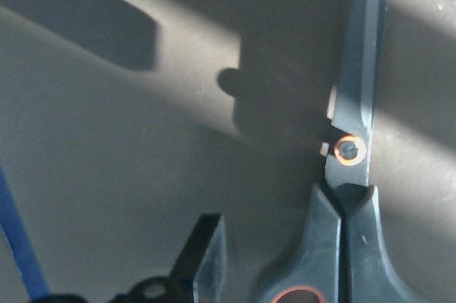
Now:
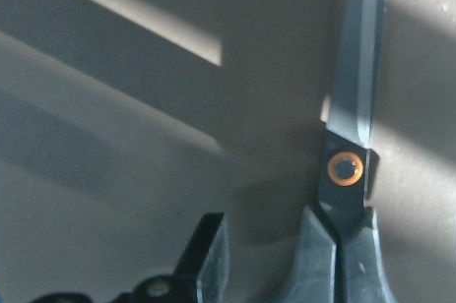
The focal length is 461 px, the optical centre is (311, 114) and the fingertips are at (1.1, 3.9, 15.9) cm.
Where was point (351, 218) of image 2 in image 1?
[354, 195]
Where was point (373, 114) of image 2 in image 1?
[375, 103]
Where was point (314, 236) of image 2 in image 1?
[321, 211]
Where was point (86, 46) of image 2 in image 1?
[121, 40]
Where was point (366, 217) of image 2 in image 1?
[368, 195]
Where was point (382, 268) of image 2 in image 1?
[382, 240]
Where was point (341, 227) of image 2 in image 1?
[346, 203]
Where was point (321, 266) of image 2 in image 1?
[328, 237]
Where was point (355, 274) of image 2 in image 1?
[357, 246]
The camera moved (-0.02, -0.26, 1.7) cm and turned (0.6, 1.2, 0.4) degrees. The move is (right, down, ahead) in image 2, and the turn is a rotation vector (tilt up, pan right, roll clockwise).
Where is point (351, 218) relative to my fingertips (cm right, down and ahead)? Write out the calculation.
Same point in image 1: (354, 195)
Lens distortion: small, but there's too little parallax to triangulate reliably
Estimated depth ≈ 14.4 cm
Right of the camera = (x − centre x) × depth ÷ focal length = (351 − 311) × 14.4 ÷ 461 = 1.2 cm
Down from the camera = (y − centre y) × depth ÷ focal length = (218 − 114) × 14.4 ÷ 461 = 3.2 cm
From the fingertips = (right, down, depth) − fingertips = (1.2, 3.2, 14.4) − (1.1, 3.9, 15.9) = (0.1, -0.7, -1.5) cm
Between the fingers? yes
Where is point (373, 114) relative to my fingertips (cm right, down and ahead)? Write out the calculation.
Same point in image 1: (375, 103)
Lens distortion: small
With the camera's turn undone = (375, 103) rotated by (-0.6, -1.2, -0.4) degrees = (365, 107)
Shift in x = 365 − 373 = -8 px, too small to triangulate
Estimated depth ≈ 14.1 cm
Right of the camera = (x − centre x) × depth ÷ focal length = (373 − 311) × 14.1 ÷ 461 = 1.9 cm
Down from the camera = (y − centre y) × depth ÷ focal length = (114 − 114) × 14.1 ÷ 461 = 0.0 cm
From the fingertips = (right, down, depth) − fingertips = (1.9, 0.0, 14.1) − (1.1, 3.9, 15.9) = (0.8, -3.9, -1.8) cm
Between the fingers? no
